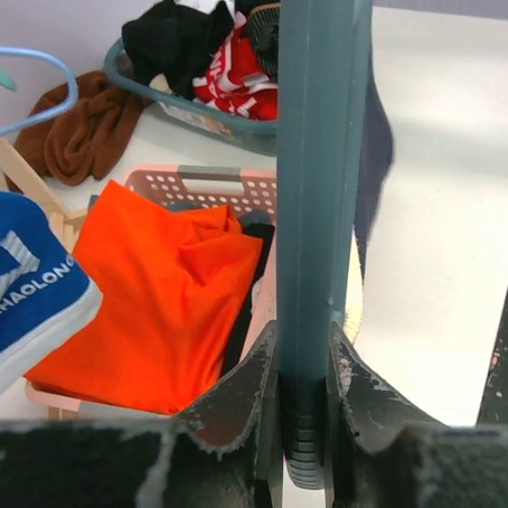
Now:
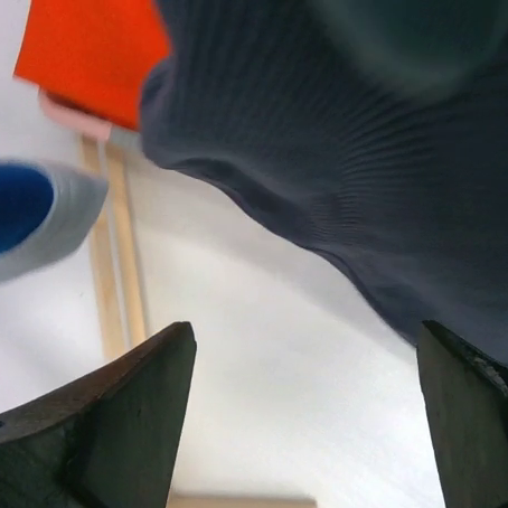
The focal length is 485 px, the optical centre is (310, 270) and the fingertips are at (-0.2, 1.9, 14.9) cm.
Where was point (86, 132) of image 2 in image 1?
[51, 404]
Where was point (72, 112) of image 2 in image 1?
[46, 394]
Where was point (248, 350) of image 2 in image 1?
out of view
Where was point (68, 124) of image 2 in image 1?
[40, 401]
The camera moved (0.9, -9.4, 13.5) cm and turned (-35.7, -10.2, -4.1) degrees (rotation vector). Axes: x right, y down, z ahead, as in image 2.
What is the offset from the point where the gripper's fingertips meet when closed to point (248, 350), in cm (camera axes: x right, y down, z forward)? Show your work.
Same point in image 1: out of view, so can't triangulate
Depth by eye ≈ 39.1 cm
Right of the camera = (x - centre x) * depth / focal length = (248 - 310) * 39.1 / 485 = -5.0 cm
Down from the camera = (y - centre y) * depth / focal length = (350 - 270) * 39.1 / 485 = 6.4 cm
Offset = (right, down, depth) - fingertips = (-5.0, 6.4, 39.1) - (-0.2, 1.9, 14.9) = (-4.8, 4.5, 24.2) cm
Is that point where the fingertips would close? no
